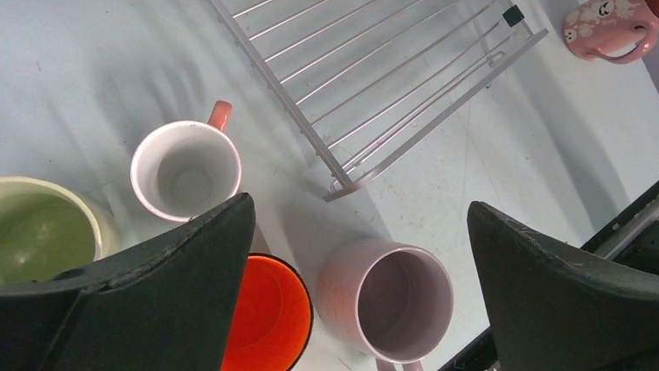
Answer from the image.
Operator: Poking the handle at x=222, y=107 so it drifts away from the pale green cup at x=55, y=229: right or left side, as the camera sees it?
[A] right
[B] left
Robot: B
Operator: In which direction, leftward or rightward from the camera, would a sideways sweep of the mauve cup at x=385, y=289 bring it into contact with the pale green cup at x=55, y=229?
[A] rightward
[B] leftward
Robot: B
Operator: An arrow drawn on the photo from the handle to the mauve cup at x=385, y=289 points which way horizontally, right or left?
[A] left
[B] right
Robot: B
